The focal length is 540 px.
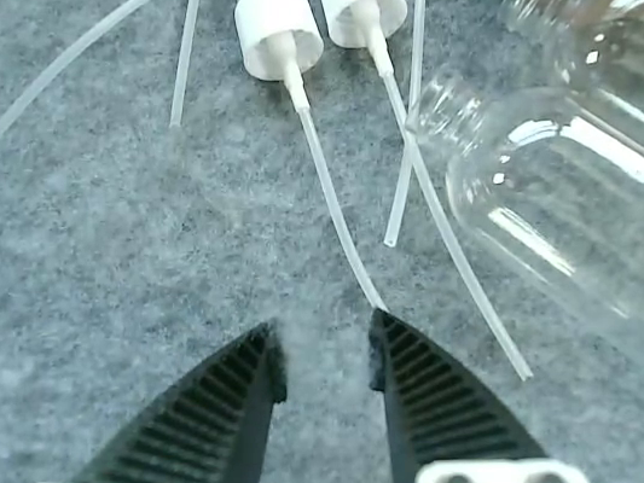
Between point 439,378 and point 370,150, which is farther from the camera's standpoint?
point 370,150

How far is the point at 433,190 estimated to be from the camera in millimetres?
150

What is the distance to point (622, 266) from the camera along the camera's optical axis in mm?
142

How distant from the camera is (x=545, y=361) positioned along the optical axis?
0.456ft

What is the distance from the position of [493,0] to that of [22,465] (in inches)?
7.25

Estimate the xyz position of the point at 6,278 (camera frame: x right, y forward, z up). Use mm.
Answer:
(-90, 156, -11)

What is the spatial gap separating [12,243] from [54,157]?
0.091 feet

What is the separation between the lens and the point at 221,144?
0.159m

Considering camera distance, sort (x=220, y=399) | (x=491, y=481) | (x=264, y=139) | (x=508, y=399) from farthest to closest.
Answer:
1. (x=264, y=139)
2. (x=508, y=399)
3. (x=220, y=399)
4. (x=491, y=481)

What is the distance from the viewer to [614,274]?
142mm

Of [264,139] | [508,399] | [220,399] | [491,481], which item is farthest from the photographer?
[264,139]

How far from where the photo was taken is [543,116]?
0.152 meters

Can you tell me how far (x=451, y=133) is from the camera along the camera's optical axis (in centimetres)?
15.3

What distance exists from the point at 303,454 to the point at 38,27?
0.497 ft

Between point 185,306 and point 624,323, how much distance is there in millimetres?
114

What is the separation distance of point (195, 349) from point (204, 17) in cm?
10.0

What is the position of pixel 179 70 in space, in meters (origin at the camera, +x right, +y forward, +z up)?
(-0.043, 0.164, 0.051)

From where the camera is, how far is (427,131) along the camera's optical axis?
0.154 m

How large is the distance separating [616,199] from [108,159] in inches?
5.59

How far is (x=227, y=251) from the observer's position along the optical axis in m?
0.152

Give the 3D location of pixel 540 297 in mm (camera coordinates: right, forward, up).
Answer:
(57, 142, -15)

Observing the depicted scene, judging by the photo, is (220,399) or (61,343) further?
(61,343)

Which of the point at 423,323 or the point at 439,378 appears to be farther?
the point at 423,323
